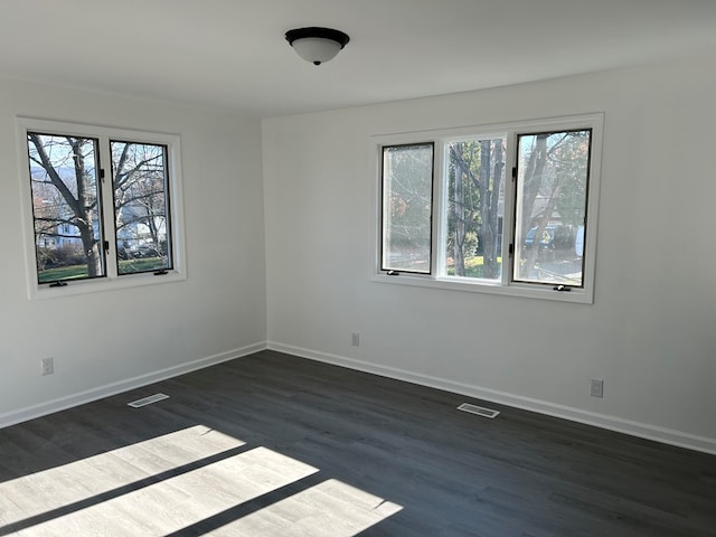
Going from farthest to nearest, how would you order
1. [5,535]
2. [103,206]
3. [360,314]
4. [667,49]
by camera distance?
[360,314] → [103,206] → [667,49] → [5,535]

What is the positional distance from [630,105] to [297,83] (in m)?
2.29

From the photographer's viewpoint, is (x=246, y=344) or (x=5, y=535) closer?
(x=5, y=535)

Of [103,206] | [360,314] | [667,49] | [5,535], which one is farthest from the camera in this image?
[360,314]

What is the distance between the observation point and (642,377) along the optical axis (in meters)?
3.43

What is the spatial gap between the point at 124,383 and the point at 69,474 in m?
1.41

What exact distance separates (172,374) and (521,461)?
314 cm

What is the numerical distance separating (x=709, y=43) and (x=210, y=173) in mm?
3955

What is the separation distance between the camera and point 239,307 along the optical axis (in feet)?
17.4

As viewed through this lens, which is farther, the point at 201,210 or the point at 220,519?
the point at 201,210

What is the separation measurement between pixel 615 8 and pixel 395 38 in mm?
1051

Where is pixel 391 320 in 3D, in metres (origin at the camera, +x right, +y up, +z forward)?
(0.30, -0.48, 4.66)

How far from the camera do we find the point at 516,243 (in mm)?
3951

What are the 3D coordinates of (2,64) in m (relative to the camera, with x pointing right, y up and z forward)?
(-2.25, 1.29, 3.22)

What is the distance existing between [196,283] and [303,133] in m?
1.80

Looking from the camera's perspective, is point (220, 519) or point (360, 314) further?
point (360, 314)

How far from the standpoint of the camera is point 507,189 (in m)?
3.92

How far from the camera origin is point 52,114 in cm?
375

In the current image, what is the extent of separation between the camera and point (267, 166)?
5367 mm

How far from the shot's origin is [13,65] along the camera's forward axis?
3.25 m

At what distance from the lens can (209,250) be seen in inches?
195

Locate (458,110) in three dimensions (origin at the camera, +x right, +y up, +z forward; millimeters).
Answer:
(805, 1273, 4094)

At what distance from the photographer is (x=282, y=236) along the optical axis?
537 cm
